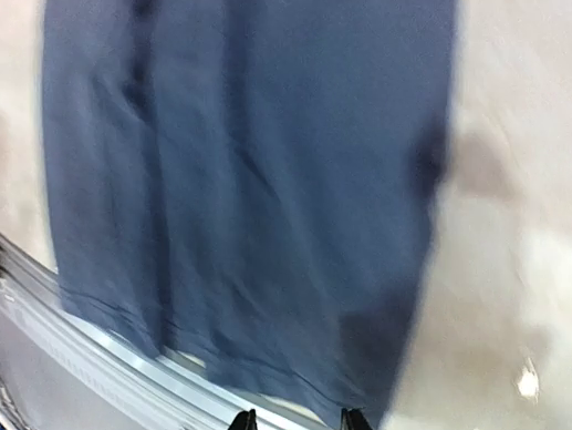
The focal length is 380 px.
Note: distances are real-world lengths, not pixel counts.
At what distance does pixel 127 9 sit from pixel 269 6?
0.309 feet

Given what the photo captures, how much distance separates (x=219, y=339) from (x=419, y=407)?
0.128 metres

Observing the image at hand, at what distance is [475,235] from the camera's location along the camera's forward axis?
0.506ft

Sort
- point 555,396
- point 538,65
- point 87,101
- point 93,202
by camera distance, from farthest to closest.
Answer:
point 93,202 > point 87,101 > point 555,396 > point 538,65

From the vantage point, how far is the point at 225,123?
18.1 cm

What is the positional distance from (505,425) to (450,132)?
0.561 ft

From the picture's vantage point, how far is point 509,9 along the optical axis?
120 millimetres

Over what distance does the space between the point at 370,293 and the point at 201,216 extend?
9.7 centimetres

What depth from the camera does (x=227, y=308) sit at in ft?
0.704

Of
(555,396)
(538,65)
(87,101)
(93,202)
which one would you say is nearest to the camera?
(538,65)

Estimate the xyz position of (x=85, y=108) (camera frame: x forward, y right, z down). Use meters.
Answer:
(0.222, -0.133, -0.072)

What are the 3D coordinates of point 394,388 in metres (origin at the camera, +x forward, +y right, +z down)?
(0.193, 0.062, 0.098)

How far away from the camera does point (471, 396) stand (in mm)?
176

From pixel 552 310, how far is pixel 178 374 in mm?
257

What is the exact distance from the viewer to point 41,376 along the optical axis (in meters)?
0.415

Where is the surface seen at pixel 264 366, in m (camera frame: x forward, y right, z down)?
(0.212, -0.013, 0.089)

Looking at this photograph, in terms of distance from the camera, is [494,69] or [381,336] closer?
[494,69]

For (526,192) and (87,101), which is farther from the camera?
(87,101)

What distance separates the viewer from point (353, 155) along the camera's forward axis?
0.534ft

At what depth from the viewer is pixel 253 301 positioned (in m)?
0.205

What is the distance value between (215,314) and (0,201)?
284 mm

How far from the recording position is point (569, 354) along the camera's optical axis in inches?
5.80

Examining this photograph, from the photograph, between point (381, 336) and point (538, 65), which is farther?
point (381, 336)
